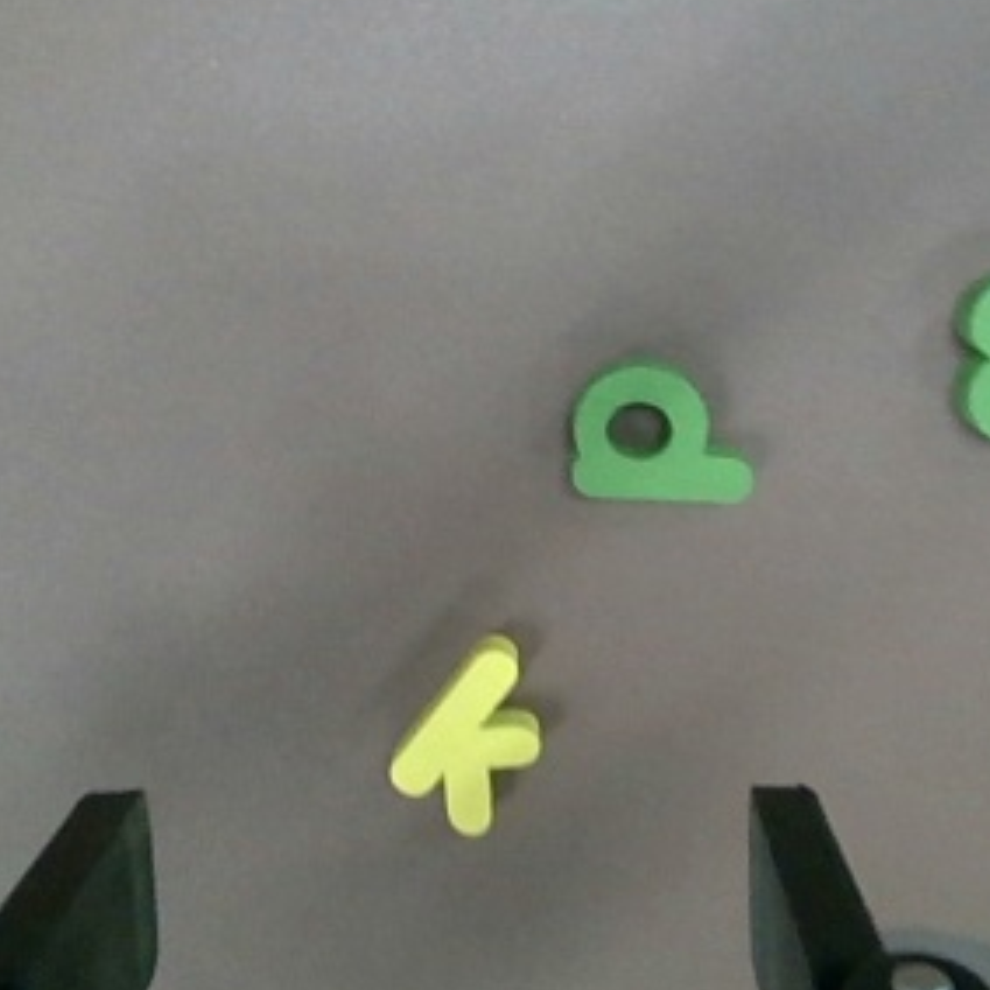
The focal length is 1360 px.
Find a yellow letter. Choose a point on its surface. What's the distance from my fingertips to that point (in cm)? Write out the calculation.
Where the fingertips would meet: at (449, 834), depth ≈ 16.4 cm
Yellow letter: at (463, 732), depth ≈ 24.8 cm
Ahead = object depth - fingertip depth = 24.8 - 16.4 = 8.4 cm
Right of the fingertips ≈ -0.3 cm
Down from the fingertips ≈ 1.2 cm
Straight-line distance = √(ahead² + right² + down²) = √(8.4² + (-0.3)² + 1.2²) = 8.5 cm
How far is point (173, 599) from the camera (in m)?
0.25
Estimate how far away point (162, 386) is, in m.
0.24
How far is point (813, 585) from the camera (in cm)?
25.4
